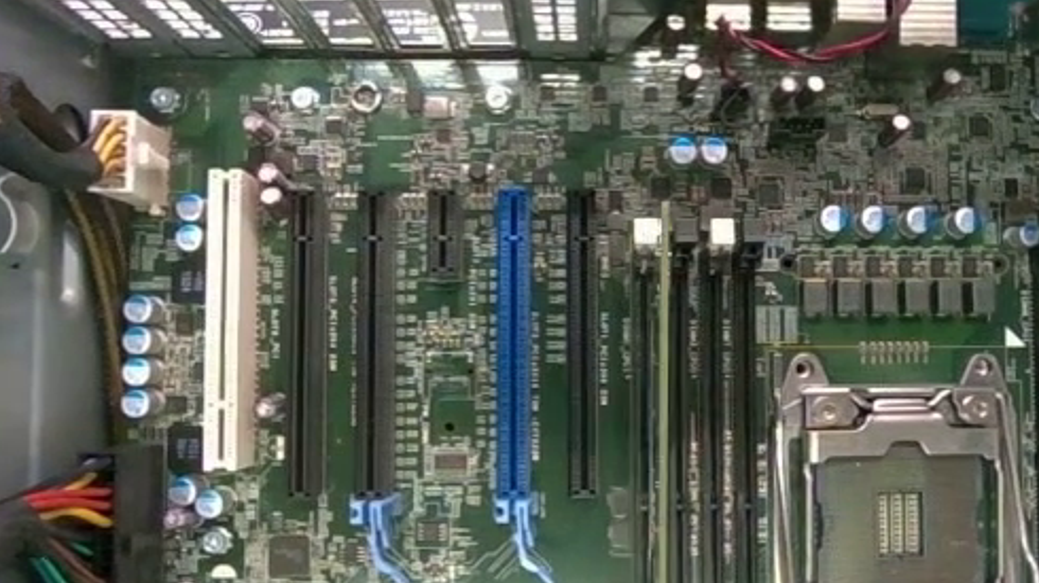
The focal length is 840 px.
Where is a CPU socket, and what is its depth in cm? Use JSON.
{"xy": [902, 543], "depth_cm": 25.0}
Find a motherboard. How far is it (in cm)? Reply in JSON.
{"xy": [520, 350], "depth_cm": 24.4}
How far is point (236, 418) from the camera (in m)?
0.233
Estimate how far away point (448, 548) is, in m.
0.247
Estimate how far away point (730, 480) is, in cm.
25.0
